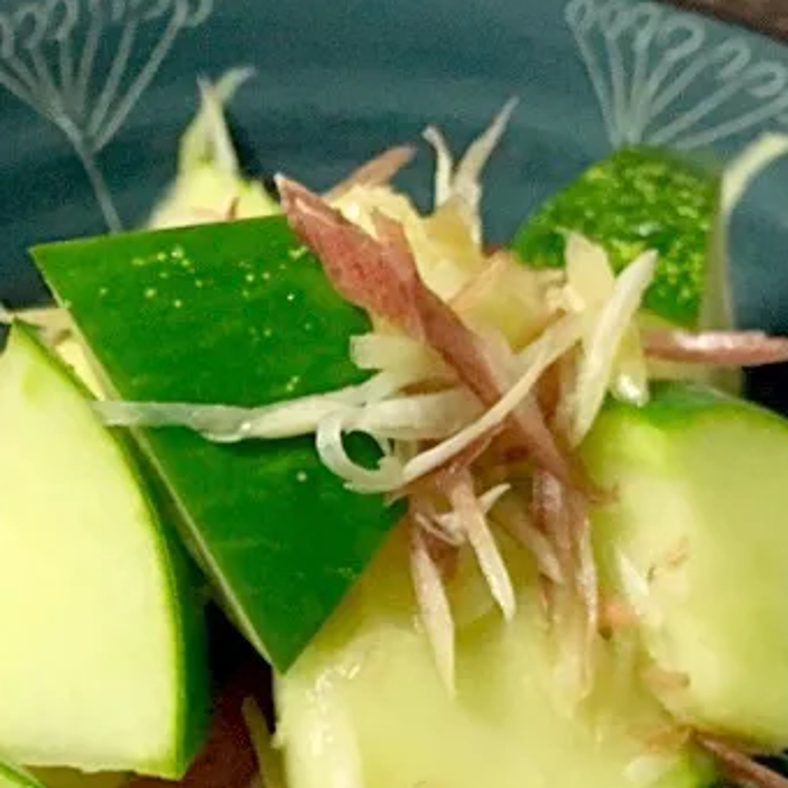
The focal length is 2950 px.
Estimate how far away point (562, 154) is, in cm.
25.9
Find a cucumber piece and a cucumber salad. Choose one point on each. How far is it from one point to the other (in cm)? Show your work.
Cucumber piece: pixel (235, 358), depth ≈ 21.7 cm
Cucumber salad: pixel (381, 728), depth ≈ 21.3 cm
Gap in the image plane ≈ 2.9 cm
Depth gap = 21.7 - 21.3 = 0.4 cm
Distance = sqrt(gap in the image plane^2 + depth gap^2) = sqrt(2.9^2 + 0.4^2) = 2.9 cm
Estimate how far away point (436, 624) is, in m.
0.215
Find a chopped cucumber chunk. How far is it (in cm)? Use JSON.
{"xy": [56, 589], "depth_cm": 21.6}
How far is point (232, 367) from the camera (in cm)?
21.7
